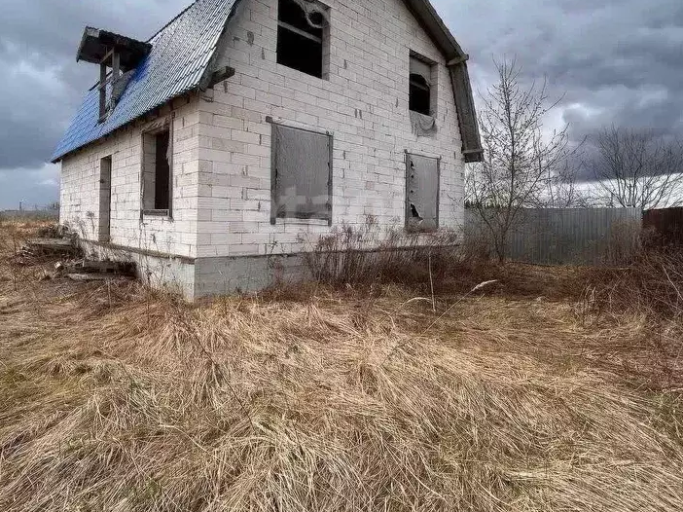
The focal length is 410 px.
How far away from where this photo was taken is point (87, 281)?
25.2ft

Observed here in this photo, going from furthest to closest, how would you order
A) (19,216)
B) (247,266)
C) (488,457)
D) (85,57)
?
(19,216) > (85,57) > (247,266) > (488,457)

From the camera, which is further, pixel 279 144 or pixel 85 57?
pixel 85 57

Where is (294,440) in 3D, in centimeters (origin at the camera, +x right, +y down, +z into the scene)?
(-29, 109, 261)

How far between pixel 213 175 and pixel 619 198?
22.9 m

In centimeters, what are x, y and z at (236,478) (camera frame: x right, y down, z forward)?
(-56, 116, 230)

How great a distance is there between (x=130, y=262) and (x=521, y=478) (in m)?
8.09

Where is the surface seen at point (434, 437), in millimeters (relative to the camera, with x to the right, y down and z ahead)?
(582, 1137, 2802)

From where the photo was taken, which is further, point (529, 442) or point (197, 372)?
point (197, 372)

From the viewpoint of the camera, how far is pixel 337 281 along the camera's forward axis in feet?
24.6

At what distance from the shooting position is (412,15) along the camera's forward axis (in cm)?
979

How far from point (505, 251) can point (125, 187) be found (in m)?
10.8

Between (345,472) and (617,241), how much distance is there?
982 centimetres

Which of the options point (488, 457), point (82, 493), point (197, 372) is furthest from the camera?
point (197, 372)

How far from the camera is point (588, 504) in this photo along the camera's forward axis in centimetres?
224

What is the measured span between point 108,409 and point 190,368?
835 mm

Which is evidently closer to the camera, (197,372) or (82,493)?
(82,493)

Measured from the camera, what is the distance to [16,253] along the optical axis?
1047 centimetres

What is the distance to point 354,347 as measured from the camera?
4.28 metres

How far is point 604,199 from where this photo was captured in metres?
22.0

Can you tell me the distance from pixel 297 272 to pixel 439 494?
5622 millimetres

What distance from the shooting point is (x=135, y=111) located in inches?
289

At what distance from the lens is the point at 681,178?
2034 cm
